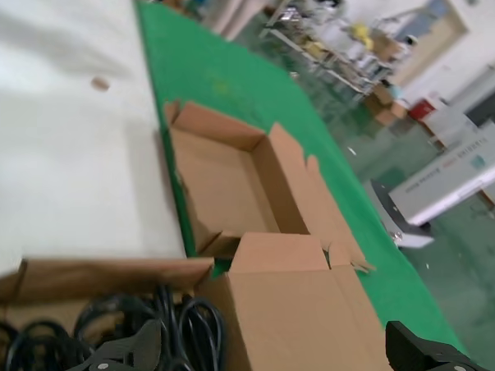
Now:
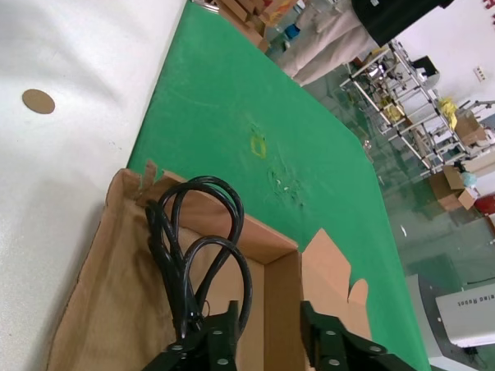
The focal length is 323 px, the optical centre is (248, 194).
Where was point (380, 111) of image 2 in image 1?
[303, 51]
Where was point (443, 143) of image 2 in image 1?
[366, 65]
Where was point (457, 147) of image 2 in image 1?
[379, 66]
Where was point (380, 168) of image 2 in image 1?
[319, 105]
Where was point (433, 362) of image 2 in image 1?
[399, 242]
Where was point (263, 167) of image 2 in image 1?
[228, 100]
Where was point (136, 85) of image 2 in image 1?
[137, 65]
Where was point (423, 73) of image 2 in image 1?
[330, 5]
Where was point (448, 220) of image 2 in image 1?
[389, 134]
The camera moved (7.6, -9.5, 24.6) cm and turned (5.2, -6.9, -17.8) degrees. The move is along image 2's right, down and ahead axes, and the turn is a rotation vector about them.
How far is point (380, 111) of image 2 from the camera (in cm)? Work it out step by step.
Same point in image 1: (303, 51)
Lens distortion: small
With the camera's turn undone = (303, 51) rotated by (-5.2, 6.9, 17.8) degrees = (378, 109)
Disparity in x = 378 - 380 = -2 px, too small to triangulate
Depth ≈ 439.6 cm
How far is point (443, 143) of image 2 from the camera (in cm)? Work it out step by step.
Same point in image 1: (366, 65)
Lens distortion: small
With the camera's turn undone = (366, 65) rotated by (-5.2, 6.9, 17.8) degrees = (439, 140)
Disparity in x = 439 - 443 = -4 px, too small to triangulate
Depth ≈ 491.1 cm
